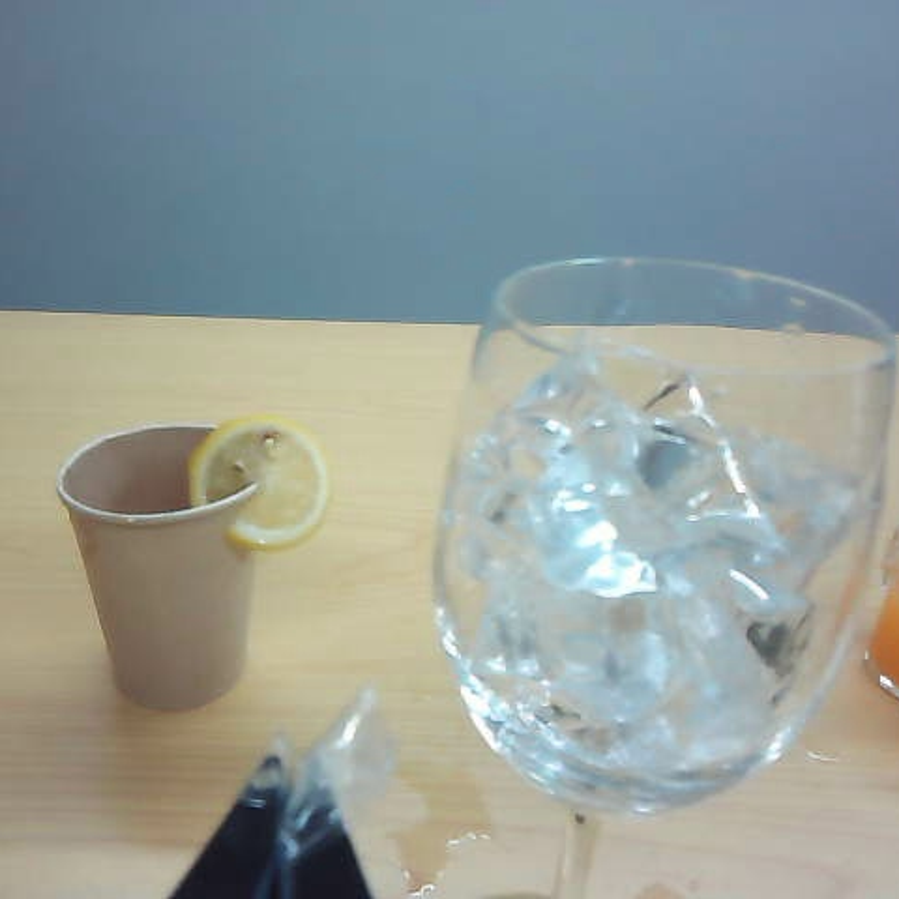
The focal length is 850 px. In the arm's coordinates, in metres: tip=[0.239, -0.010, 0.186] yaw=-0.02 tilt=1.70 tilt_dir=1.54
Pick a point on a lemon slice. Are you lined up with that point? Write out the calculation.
Lemon slice: at (266, 480)
Spot straight below the gripper: below the image
Offset right in the image ~ -0.029 m
Offset up in the image ~ 0.202 m
Image right, in the arm's axes = (cos(yaw), sin(yaw)) = (cos(-0.02), sin(-0.02)) = (1.000, -0.020)
Image up, in the arm's axes = (-sin(yaw), cos(yaw)) = (0.020, 1.000)
Move = offset right * image right + offset up * image up = -0.029 * (1.000, -0.020) + 0.202 * (0.020, 1.000) = (-0.025, 0.203) m
New position = tip + move = (0.239, -0.010) + (-0.025, 0.203) = (0.214, 0.193) m
Distance to move = sqrt((-0.025)**2 + 0.203**2) = 0.205 m
Lined up (within 0.02 m)? 0.205 >= 0.02, so no
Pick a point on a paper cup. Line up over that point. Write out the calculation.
Paper cup: at (165, 572)
Spot straight below the gripper: below the image
Offset right in the image ~ -0.063 m
Offset up in the image ~ 0.181 m
Image right, in the arm's axes = (cos(yaw), sin(yaw)) = (cos(-0.02), sin(-0.02)) = (1.000, -0.020)
Image up, in the arm's axes = (-sin(yaw), cos(yaw)) = (0.020, 1.000)
Move = offset right * image right + offset up * image up = -0.063 * (1.000, -0.020) + 0.181 * (0.020, 1.000) = (-0.059, 0.182) m
New position = tip + move = (0.239, -0.010) + (-0.059, 0.182) = (0.180, 0.172) m
Distance to move = sqrt((-0.059)**2 + 0.182**2) = 0.191 m
Lined up before the move (within 0.02 m)? 0.191 >= 0.02, so no
